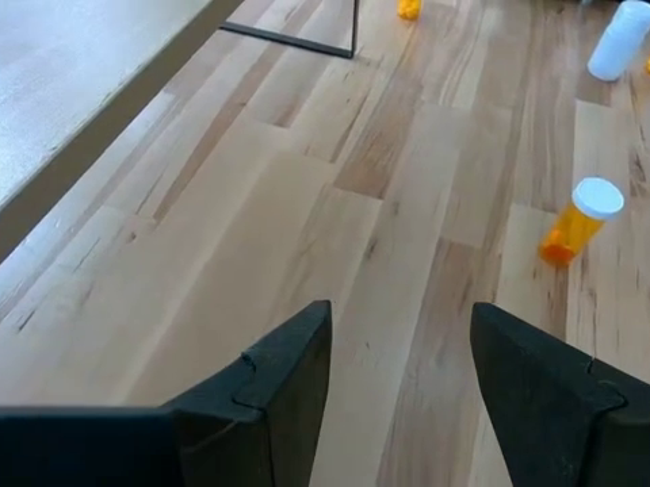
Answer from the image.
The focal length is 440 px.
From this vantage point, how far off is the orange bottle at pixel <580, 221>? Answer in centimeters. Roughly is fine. 24 centimeters.
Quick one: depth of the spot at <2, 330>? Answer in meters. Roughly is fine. 0.26 meters.
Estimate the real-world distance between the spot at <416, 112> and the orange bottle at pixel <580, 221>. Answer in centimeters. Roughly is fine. 17 centimeters.
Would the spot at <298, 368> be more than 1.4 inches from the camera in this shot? Yes.
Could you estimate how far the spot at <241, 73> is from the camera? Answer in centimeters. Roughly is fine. 39 centimeters.
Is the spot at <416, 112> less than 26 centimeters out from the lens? No.
